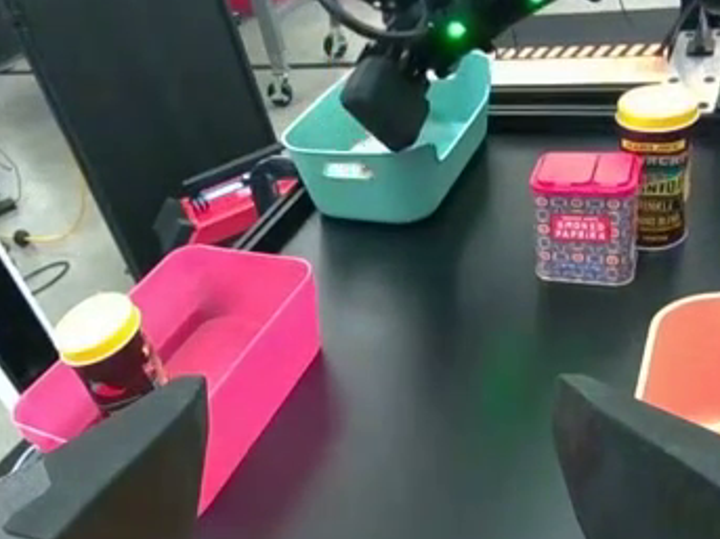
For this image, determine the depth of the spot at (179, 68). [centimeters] 177.6 cm.
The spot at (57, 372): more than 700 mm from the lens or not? No.
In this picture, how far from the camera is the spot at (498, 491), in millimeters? Looks like 370 mm.
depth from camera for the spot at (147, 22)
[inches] The camera is 65.9 in from the spot at (147, 22).
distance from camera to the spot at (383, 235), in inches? About 23.3 in from the camera.
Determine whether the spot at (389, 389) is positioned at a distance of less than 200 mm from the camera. No.
